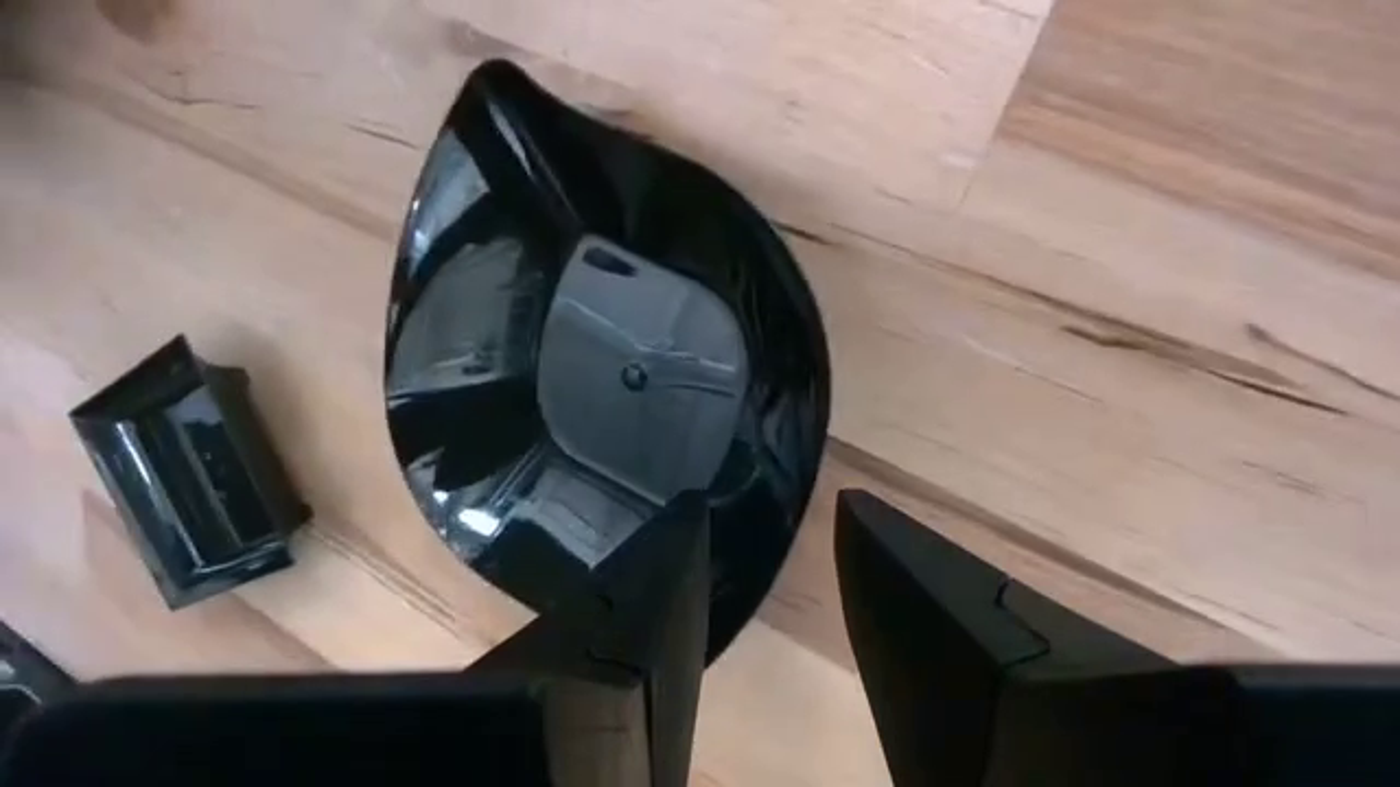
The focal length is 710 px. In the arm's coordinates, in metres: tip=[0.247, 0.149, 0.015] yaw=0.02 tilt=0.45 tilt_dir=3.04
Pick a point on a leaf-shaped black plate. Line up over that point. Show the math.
Leaf-shaped black plate: at (602, 394)
Spot straight below the gripper: (794, 499)
Offset right in the image: about -0.036 m
Offset up in the image: about 0.014 m
Image right, in the arm's axes = (cos(yaw), sin(yaw)) = (cos(0.02), sin(0.02)) = (1.000, 0.020)
Image up, in the arm's axes = (-sin(yaw), cos(yaw)) = (-0.020, 1.000)
Move = offset right * image right + offset up * image up = -0.036 * (1.000, 0.020) + 0.014 * (-0.020, 1.000) = (-0.036, 0.013) m
Goal = tip + move = (0.247, 0.149) + (-0.036, 0.013) = (0.211, 0.162) m
Length of the move = sqrt((-0.036)^2 + 0.013^2) = 0.038 m
Lined up before the move (within 0.02 m)? 0.038 >= 0.02, so no
